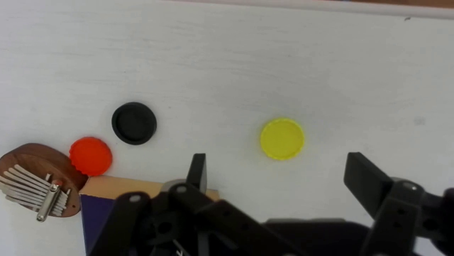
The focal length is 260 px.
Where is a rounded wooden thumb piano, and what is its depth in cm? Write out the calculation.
Position in the image: (41, 180)
Endpoints: (24, 206), (61, 153)
Span in pixels = √((61 − 24)² + (206 − 153)²) = 65 px
Physical span ≈ 5.0 cm
Distance = focal length × physical span / span in pixels = 260 × 5.0 / 65 = 20.0 cm
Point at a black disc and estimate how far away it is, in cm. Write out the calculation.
Position in the image: (134, 124)
Endpoints: (118, 107), (149, 138)
Span in pixels = √((149 − 118)² + (138 − 107)²) = 44 px
Physical span ≈ 3.1 cm
Distance = focal length × physical span / span in pixels = 260 × 3.1 / 44 = 18.3 cm
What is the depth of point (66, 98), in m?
0.196
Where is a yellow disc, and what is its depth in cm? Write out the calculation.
Position in the image: (282, 134)
Endpoints: (260, 139), (303, 139)
Span in pixels = 303 − 260 = 43 px
Physical span ≈ 3.1 cm
Distance = focal length × physical span / span in pixels = 260 × 3.1 / 43 = 18.7 cm
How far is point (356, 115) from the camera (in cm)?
18.5
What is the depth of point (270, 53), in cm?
17.5
